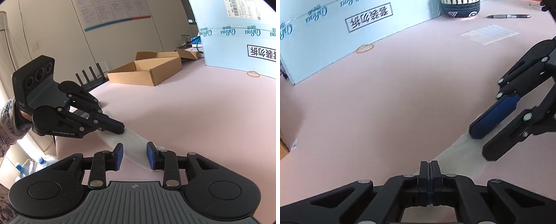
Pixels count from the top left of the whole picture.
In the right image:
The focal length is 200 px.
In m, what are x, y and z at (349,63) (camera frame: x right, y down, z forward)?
(-0.152, -0.106, 0.427)

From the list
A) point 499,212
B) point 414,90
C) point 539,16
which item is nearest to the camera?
point 499,212

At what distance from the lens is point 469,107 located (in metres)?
0.248

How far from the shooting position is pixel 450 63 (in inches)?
13.38

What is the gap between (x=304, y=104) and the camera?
333 mm

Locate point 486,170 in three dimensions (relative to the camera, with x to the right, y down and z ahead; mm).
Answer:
(63, 53, 177)

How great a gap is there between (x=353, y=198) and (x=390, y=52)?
38.3 cm

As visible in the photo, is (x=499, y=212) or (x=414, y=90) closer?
(x=499, y=212)

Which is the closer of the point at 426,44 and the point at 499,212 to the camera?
the point at 499,212

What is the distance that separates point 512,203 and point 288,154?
27.5cm

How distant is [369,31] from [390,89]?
0.254m

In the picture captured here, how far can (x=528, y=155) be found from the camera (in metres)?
0.179

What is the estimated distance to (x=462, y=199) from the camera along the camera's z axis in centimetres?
8.1

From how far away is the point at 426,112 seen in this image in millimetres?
255

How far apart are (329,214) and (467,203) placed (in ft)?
0.177

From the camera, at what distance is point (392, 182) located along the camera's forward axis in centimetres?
10.1

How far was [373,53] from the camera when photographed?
17.45 inches
